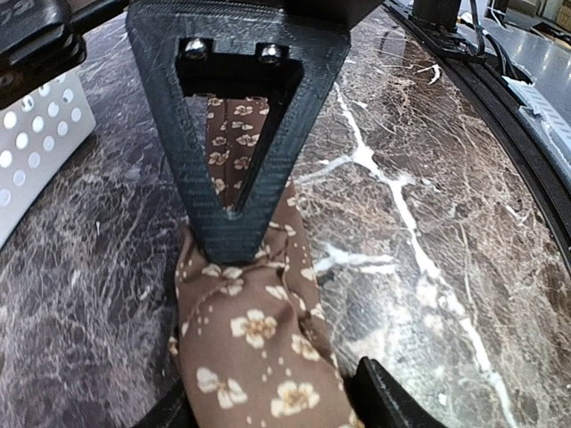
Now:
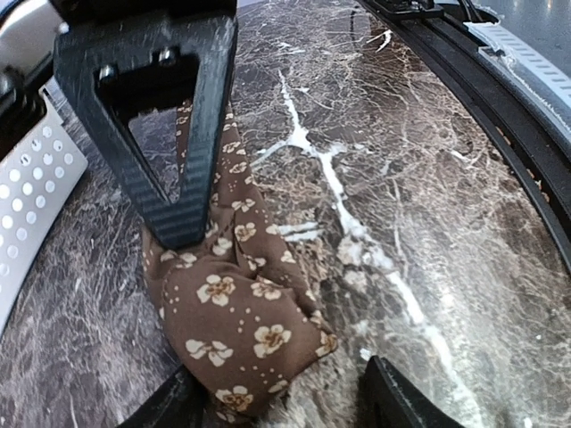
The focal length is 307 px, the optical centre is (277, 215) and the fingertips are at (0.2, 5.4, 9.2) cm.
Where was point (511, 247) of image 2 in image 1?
[552, 305]
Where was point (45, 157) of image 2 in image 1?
[50, 106]
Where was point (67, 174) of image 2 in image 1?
[70, 133]
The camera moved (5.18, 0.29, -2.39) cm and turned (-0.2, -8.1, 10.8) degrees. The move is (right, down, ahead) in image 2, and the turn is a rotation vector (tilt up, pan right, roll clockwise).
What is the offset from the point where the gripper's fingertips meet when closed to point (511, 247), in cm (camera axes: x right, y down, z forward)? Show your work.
In image 1: (552, 305)
Lens distortion: too large to triangulate
Depth ≈ 10.7 cm
Right of the camera ≈ 10.3 cm
Down from the camera ≈ 1.4 cm
Offset = (right, down, depth) - fingertips = (10.3, 1.4, 10.7) - (0.2, 5.4, 9.2) = (10.1, -4.0, 1.5) cm
Would closing now pinch that exact spot? no
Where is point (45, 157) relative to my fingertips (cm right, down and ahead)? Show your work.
In image 1: (50, 106)
Lens distortion: too large to triangulate
Depth ≈ 18.4 cm
Right of the camera ≈ -17.8 cm
Down from the camera ≈ -4.4 cm
Offset = (right, down, depth) - fingertips = (-17.8, -4.4, 18.4) - (0.2, 5.4, 9.2) = (-18.0, -9.8, 9.2) cm
Would closing now pinch that exact spot? no
